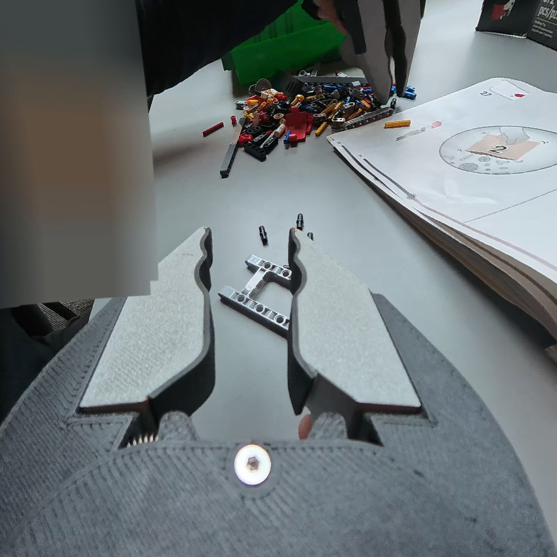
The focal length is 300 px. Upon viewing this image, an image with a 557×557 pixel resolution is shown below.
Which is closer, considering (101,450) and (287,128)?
(101,450)

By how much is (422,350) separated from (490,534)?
0.038 meters

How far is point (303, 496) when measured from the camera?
0.161 ft

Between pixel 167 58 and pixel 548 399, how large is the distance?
416 millimetres

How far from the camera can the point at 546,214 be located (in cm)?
17.9

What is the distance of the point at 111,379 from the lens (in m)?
0.066

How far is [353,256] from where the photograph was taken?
21.9cm

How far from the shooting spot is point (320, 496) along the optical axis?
4.9 centimetres

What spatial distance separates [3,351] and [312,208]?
284 millimetres

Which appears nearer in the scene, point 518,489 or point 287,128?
point 518,489

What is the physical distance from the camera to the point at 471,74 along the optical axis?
345mm

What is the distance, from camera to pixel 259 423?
16.3 centimetres

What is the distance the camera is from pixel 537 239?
0.540ft

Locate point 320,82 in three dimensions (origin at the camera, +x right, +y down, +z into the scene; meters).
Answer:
(0.053, -0.253, 0.374)

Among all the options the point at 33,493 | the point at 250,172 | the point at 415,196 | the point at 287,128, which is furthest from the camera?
the point at 287,128

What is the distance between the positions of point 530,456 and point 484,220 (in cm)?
12.1

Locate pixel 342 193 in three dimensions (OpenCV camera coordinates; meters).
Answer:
(0.054, -0.075, 0.261)

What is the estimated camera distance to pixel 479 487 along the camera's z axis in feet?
0.186

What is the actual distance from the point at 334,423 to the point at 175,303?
53 millimetres

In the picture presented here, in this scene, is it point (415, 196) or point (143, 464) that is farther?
point (415, 196)

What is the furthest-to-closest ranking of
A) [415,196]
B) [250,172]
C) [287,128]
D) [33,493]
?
[287,128]
[250,172]
[415,196]
[33,493]

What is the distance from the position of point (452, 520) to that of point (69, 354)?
8.1cm

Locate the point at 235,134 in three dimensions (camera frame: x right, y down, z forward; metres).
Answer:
(-0.053, -0.175, 0.345)
